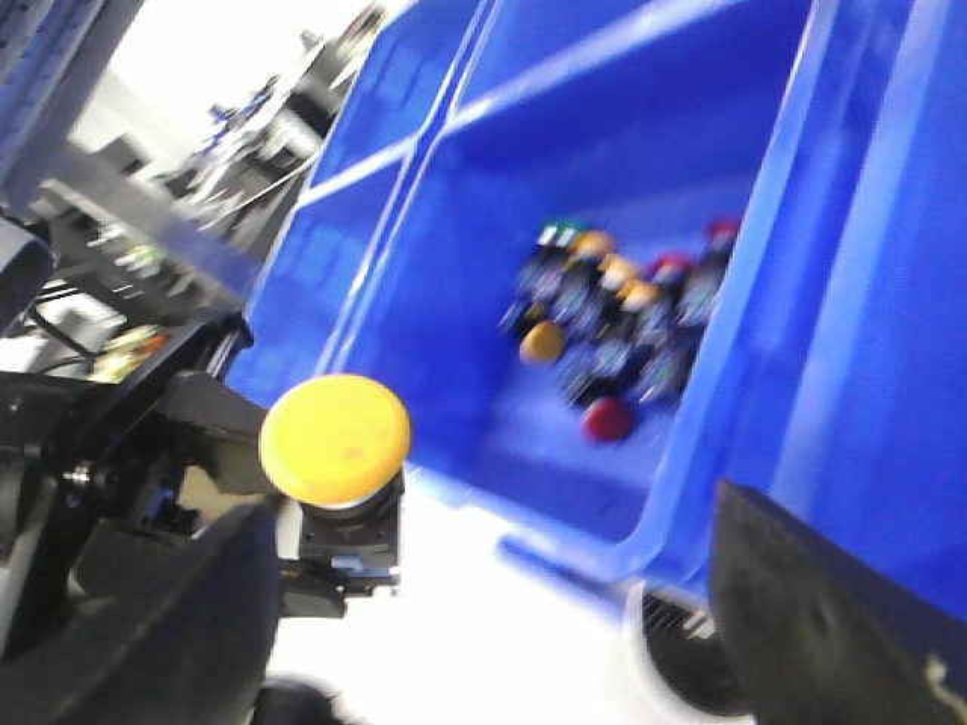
Question: By how much should the gripper move forward to bring its tips level with the yellow button at (337, 437)?
Answer: 70 mm

Question: Determine whether the yellow button at (337, 437) is positioned to the right of the gripper in the frame.
Answer: nope

